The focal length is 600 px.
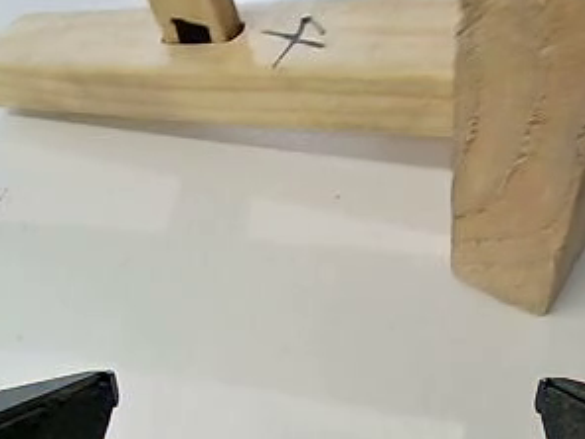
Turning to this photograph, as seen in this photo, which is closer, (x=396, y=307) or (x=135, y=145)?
(x=396, y=307)

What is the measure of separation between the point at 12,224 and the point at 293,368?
0.401 ft

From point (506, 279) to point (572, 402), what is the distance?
5.7 cm

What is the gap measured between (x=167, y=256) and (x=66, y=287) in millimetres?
33

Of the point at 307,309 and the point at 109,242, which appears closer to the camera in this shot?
the point at 307,309

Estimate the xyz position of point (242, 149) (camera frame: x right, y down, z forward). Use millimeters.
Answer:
(-16, -22, 206)

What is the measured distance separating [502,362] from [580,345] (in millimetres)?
18

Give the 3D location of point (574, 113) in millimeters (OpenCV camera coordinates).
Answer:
(48, -18, 104)

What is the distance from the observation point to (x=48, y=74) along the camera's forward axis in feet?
0.745

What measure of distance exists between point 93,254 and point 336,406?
0.321 feet

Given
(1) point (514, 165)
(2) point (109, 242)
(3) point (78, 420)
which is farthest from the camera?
(2) point (109, 242)

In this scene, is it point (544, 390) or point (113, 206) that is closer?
point (544, 390)

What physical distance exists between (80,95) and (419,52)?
123 millimetres

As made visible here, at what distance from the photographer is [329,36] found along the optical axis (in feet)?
0.596

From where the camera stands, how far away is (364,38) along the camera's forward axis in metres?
0.176

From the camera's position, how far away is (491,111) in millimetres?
113

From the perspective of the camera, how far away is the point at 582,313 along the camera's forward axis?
0.134 m

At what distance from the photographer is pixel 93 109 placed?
0.230m

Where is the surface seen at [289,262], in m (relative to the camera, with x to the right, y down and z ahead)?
(-0.001, 0.012, 0.169)

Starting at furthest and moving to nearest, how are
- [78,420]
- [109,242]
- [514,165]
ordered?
[109,242], [514,165], [78,420]

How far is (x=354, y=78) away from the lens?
0.554ft

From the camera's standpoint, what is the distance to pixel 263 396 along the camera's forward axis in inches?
5.56

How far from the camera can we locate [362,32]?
17.8 centimetres
